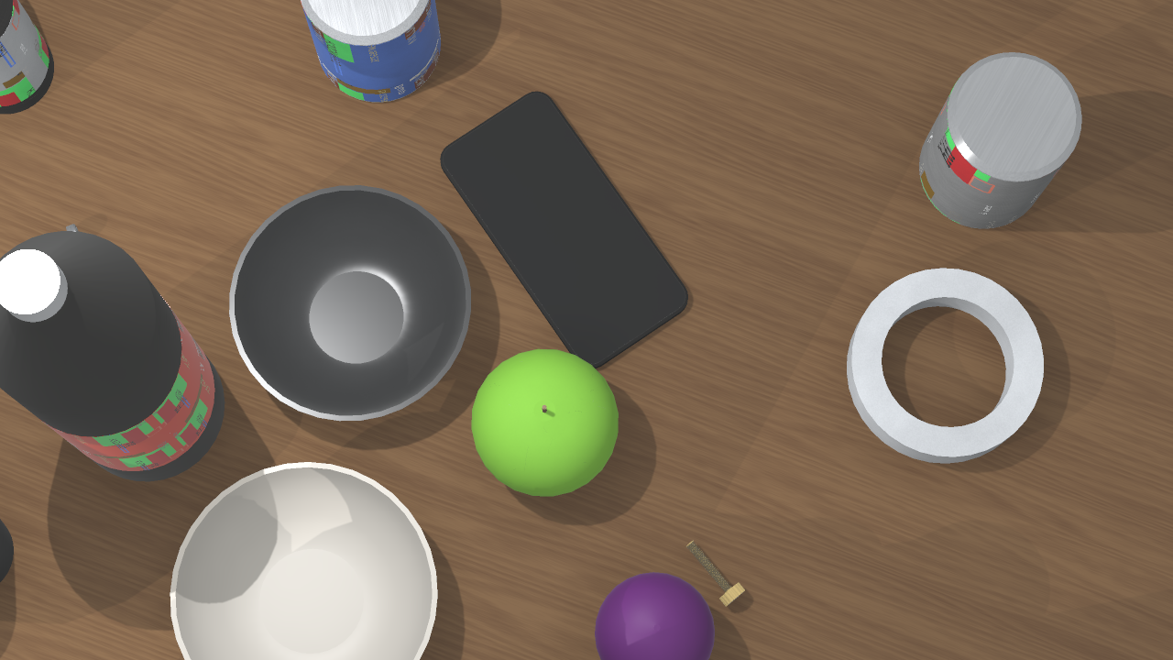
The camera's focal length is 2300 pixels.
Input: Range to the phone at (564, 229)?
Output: Approximately 135 cm.
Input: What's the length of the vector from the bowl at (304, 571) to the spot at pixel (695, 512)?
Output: It's about 23 cm.
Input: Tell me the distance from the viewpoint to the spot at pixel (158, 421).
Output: 119 cm, roughly.
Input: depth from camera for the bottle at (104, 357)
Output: 108 cm or so.
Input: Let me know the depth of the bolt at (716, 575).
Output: It's roughly 130 cm from the lens.
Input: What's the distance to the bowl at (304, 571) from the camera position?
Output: It's roughly 131 cm from the lens.
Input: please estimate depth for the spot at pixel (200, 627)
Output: Its depth is about 128 cm.
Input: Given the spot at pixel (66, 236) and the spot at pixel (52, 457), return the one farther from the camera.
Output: The spot at pixel (52, 457) is deeper.
